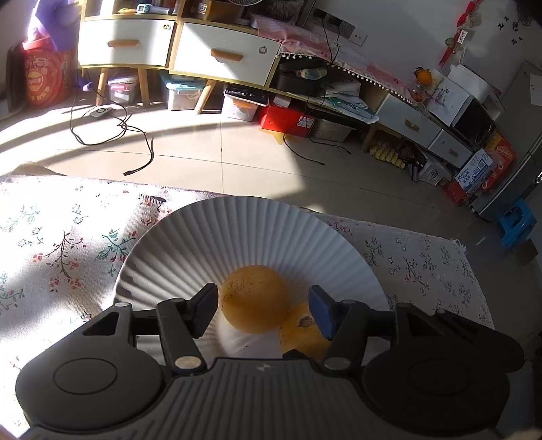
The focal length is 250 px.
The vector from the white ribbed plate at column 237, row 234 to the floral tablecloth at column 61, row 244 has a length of 15.1 centimeters.
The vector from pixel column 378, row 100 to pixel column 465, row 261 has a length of 88.8 centimeters.
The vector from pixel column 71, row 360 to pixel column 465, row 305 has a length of 46.2 centimeters.
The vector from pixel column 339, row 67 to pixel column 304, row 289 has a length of 96.0 centimeters.
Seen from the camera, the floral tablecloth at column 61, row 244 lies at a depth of 15.7 centimeters.
